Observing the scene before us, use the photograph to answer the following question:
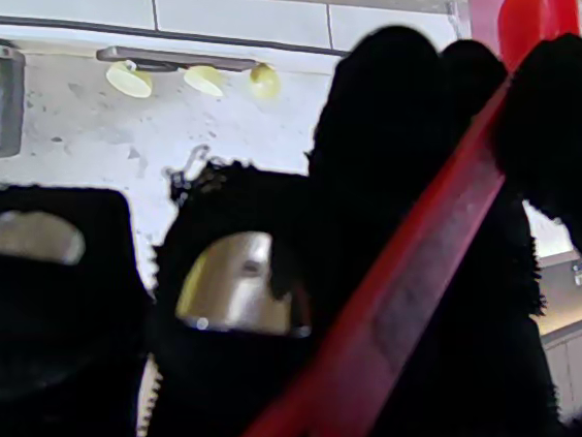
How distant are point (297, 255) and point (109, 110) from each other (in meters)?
0.566

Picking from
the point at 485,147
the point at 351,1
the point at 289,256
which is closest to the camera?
the point at 289,256

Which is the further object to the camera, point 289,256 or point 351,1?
point 351,1

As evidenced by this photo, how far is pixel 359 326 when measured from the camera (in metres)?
0.066

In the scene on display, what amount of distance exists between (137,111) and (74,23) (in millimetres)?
102

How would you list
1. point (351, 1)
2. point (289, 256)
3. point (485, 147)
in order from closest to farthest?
1. point (289, 256)
2. point (485, 147)
3. point (351, 1)

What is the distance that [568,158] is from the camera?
75mm

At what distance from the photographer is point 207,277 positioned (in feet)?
0.211

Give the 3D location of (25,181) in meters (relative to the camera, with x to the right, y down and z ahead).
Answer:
(-0.242, -0.036, 0.550)

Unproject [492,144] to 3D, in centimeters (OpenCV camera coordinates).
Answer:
(3.4, -1.2, 9.0)

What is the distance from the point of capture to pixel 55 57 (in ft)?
1.860

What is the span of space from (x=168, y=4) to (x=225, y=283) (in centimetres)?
59.4

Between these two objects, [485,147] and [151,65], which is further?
[151,65]

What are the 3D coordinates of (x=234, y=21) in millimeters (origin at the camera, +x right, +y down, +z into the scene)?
(-63, -227, 640)

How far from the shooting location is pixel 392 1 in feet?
1.828

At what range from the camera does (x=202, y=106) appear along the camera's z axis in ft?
2.081

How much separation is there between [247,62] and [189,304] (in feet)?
2.058

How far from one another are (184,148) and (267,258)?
0.575 meters

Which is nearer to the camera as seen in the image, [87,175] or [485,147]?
[485,147]

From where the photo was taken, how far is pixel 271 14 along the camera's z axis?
2.173 ft

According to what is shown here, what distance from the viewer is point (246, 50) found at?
25.76 inches

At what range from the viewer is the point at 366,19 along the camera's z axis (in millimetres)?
743
